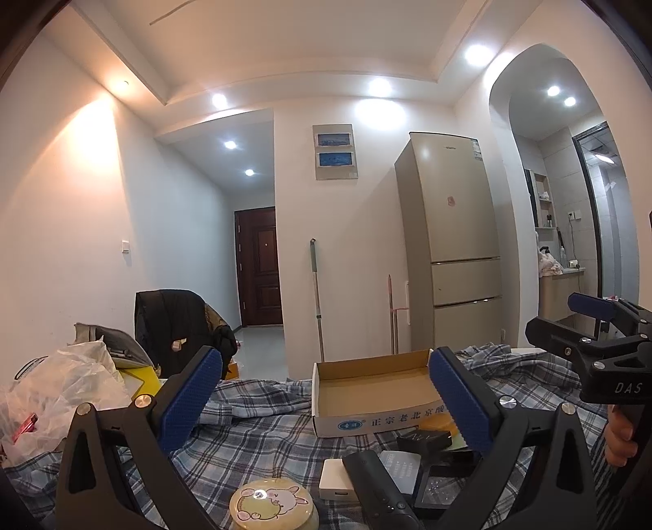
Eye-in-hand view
Query: what's the real distance the blue plaid cloth at x=253, y=449 to pixel x=374, y=478
I need it in m. Just the number.
Result: 0.171
Query: Please give distance of the small black box at x=424, y=440 from the white card at x=401, y=465. I need it in m. Just the number.
Result: 0.036
Query: What is the depth value of the shallow cardboard tray at x=375, y=387? I need it in m. Just the number.
Result: 0.420
Query: Is the blue plaid cloth at x=253, y=449 further away from the camera than the white card at x=401, y=465?
Result: Yes.
Query: How far would I have to move to get from the shallow cardboard tray at x=375, y=387 to the orange case at x=442, y=426 in a straight line? I need it in m. Just the number.
Result: 0.197
